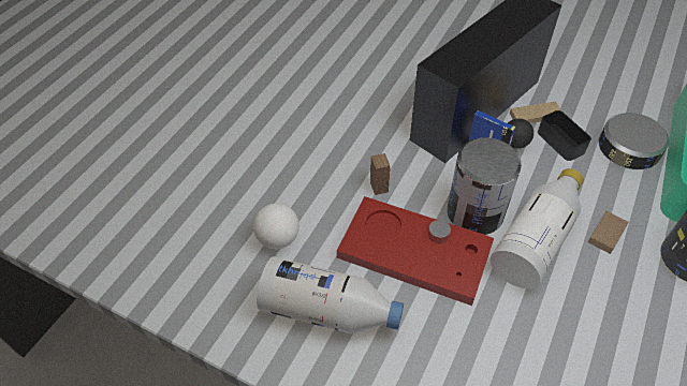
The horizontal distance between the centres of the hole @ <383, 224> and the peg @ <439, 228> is 70 mm.
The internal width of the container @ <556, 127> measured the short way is 33 mm.
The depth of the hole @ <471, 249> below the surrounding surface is 11 mm.
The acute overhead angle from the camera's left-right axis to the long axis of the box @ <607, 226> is 53°.
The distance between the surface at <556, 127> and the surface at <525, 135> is 84 mm.
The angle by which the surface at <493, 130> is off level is 90°.
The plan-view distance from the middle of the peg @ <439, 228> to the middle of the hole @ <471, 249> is 43 mm.
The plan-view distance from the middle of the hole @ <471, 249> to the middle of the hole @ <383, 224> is 112 mm.
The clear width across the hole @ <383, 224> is 46 mm.
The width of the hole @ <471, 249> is 15 mm.
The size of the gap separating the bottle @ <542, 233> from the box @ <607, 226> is 26 mm.
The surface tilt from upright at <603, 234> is 90°.
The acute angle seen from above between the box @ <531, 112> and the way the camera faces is 80°.
